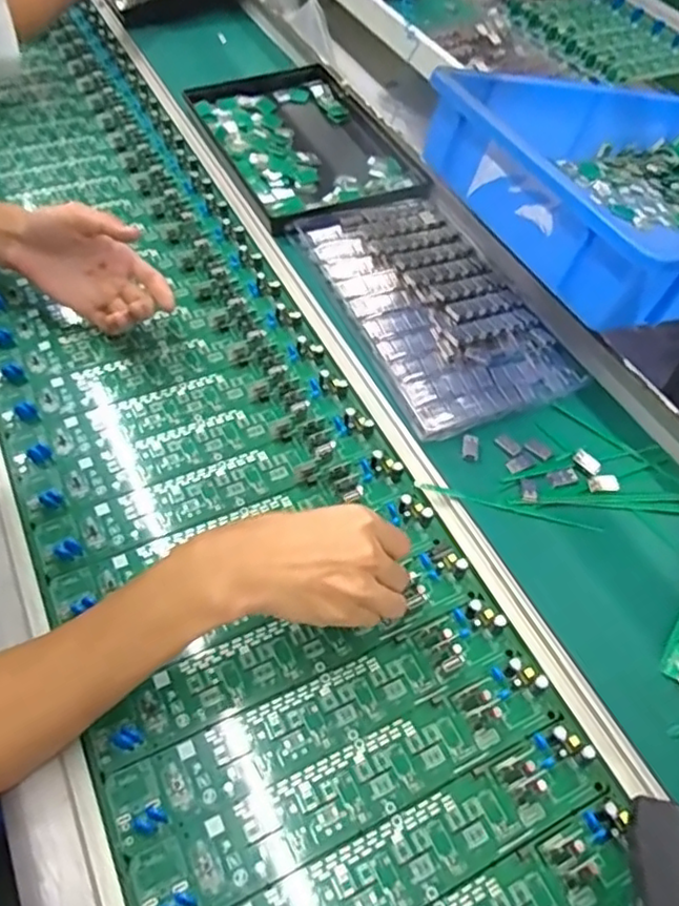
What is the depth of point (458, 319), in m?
0.642
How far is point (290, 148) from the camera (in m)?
0.802
